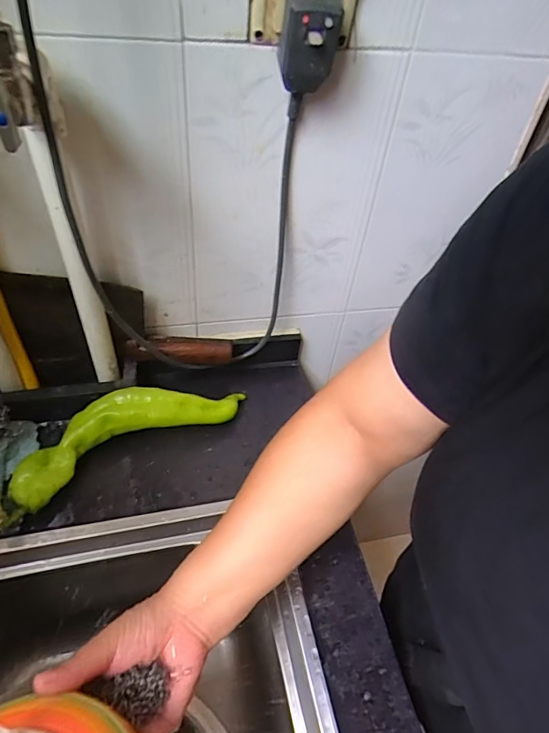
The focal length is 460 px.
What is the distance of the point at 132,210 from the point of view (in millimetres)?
454

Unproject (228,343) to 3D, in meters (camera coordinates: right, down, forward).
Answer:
(-0.057, -0.028, 0.563)

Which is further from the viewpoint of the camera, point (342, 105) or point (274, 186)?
point (274, 186)

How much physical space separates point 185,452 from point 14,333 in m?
0.232

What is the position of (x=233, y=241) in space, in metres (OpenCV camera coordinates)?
(-0.044, -0.135, 0.496)

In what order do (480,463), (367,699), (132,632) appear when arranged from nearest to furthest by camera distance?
(480,463) < (132,632) < (367,699)

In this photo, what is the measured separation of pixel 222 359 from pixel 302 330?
122 mm

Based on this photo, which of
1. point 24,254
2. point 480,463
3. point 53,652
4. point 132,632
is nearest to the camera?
point 480,463

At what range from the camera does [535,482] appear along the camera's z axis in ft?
0.728

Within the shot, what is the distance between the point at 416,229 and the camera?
540 mm

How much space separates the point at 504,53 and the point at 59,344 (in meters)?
0.552

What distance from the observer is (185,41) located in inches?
14.16

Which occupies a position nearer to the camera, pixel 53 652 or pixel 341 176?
pixel 341 176

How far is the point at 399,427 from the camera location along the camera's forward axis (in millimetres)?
333

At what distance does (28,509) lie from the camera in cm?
45.3

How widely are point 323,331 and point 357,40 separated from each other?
13.22 inches

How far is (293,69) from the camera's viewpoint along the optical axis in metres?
0.356

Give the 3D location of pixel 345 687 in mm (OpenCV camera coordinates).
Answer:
(59, 270, 390)

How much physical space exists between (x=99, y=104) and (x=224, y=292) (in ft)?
0.742

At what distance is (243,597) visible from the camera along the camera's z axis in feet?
1.159

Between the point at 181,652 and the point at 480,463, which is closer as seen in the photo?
the point at 480,463

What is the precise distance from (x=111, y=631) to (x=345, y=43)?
0.491 m

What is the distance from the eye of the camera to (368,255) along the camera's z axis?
21.75 inches
